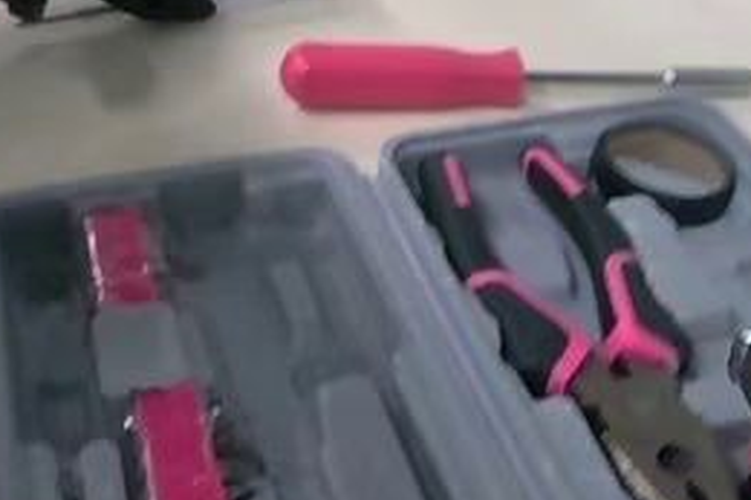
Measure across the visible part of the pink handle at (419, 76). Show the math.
Physical span ≈ 8.3 cm
Endpoints: (281, 76), (524, 76)
Span in pixels = 524 - 281 = 243 px
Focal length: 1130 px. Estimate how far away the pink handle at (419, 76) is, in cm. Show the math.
Distance from the camera = focal length · physical span / span in pixels = 1130 · 8.3 / 243 = 38.6 cm
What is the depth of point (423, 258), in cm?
31.7
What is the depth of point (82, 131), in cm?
39.6
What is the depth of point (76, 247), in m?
0.335
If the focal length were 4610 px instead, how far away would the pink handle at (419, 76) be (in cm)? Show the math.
Distance from the camera = focal length · physical span / span in pixels = 4610 · 8.3 / 243 = 157.5 cm
